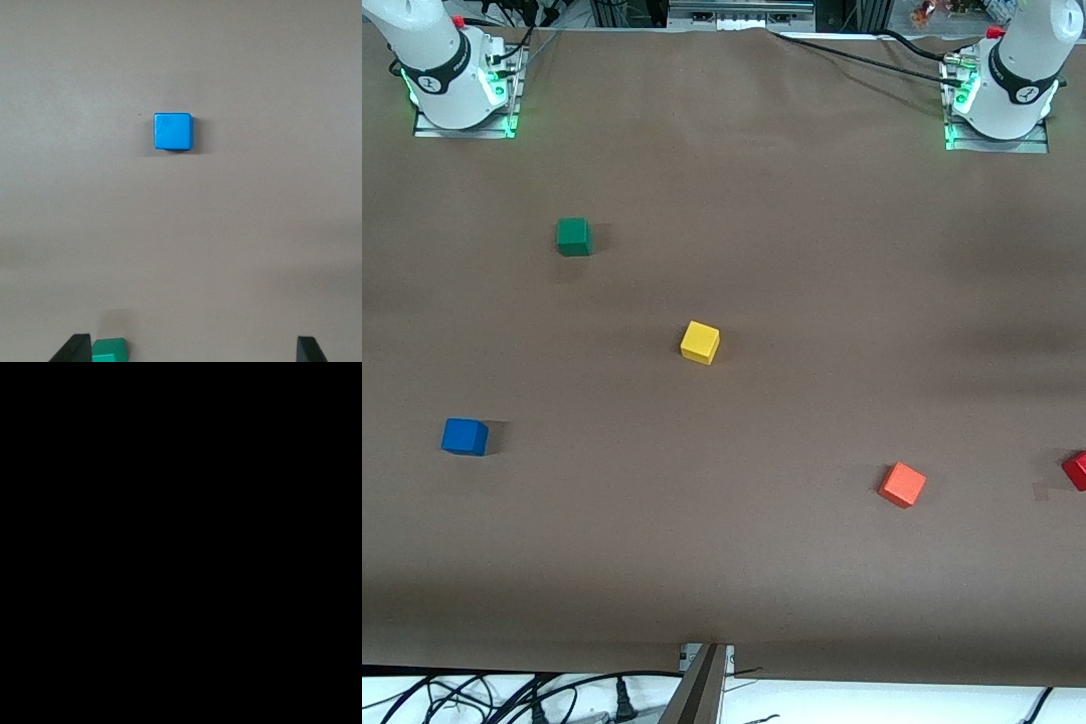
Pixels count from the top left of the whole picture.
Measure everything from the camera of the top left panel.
The span of the blue cube at 172,131 from edge to edge is 54 mm.
The distance from the camera to the blue cube at 172,131 is 479 mm.
Measured point to point, the green cube at 108,360 and the blue cube at 172,131 are 366 mm apart.
The z-distance from the camera to the green cube at 108,360 is 547 mm.
